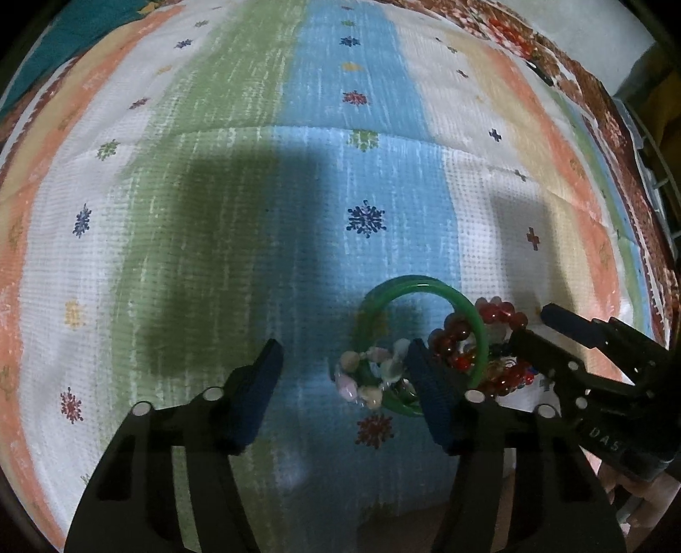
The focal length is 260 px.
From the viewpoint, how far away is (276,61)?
0.540ft

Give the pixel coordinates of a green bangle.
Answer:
(425, 293)

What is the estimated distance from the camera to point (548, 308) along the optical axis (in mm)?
152

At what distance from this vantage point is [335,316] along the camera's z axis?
12.9cm

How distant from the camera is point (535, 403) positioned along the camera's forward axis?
0.464ft

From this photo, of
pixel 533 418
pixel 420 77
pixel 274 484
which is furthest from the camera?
pixel 420 77

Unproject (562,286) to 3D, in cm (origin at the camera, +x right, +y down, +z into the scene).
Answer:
(19.1, 0.5, 17.1)

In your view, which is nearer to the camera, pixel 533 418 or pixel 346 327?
pixel 533 418

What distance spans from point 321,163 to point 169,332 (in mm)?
127

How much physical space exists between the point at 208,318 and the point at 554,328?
22.6cm

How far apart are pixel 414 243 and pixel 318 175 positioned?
0.07m

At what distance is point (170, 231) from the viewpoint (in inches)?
4.58

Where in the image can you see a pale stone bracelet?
(365, 374)

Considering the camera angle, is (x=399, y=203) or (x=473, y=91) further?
(x=473, y=91)

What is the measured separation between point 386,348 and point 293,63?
0.24 meters

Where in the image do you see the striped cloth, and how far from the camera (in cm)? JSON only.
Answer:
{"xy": [212, 212], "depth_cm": 12.5}

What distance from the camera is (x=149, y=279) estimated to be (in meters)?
0.11

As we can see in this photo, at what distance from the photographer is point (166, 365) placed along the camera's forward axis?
10.1 centimetres

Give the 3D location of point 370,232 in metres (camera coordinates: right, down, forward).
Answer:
(0.014, -0.027, 0.143)

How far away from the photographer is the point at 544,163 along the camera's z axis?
0.21 meters
